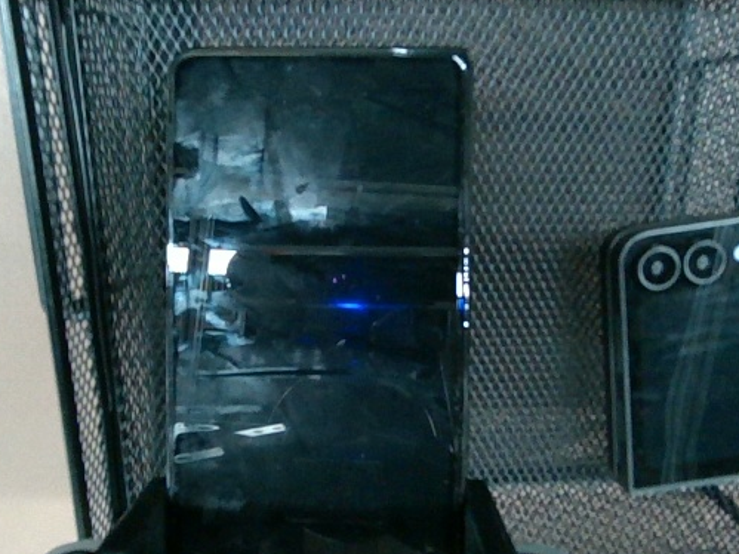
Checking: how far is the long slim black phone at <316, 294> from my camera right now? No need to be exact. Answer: I'd say 137 millimeters.
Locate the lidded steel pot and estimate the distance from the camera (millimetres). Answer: I'd need a view that shows the lidded steel pot, and this one doesn't.
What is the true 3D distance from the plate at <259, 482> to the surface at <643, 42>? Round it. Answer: I don't see any plate in this image.
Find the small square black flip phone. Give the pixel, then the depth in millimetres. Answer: <721, 344>, 166 millimeters
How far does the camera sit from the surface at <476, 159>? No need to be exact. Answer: It's roughly 238 millimeters from the lens.
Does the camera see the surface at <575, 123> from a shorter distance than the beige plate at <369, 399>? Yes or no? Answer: No beige plate in view, so I can't say.
